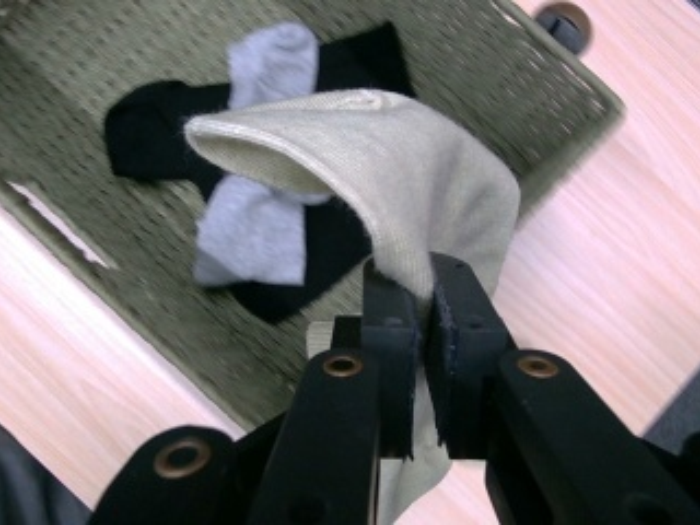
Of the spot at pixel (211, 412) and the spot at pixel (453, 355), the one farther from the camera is the spot at pixel (211, 412).
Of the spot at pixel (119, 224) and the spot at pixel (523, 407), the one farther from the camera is the spot at pixel (119, 224).
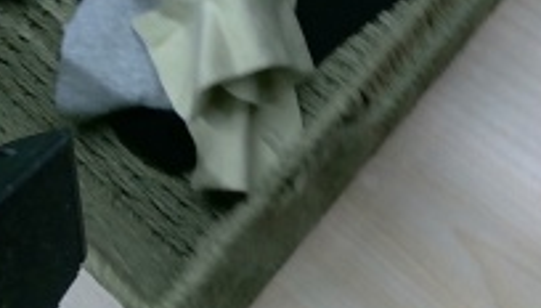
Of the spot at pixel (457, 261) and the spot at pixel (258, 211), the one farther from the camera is the spot at pixel (457, 261).
